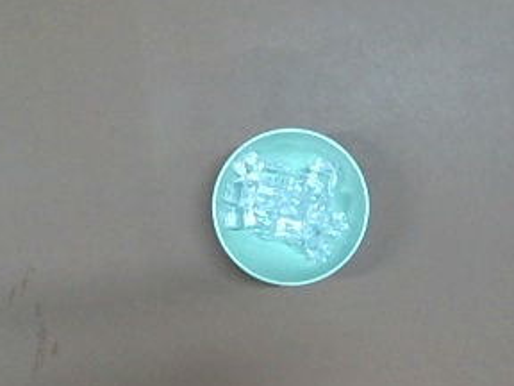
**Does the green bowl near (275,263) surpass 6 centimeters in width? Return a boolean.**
true

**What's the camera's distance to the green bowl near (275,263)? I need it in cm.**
62.3 centimeters

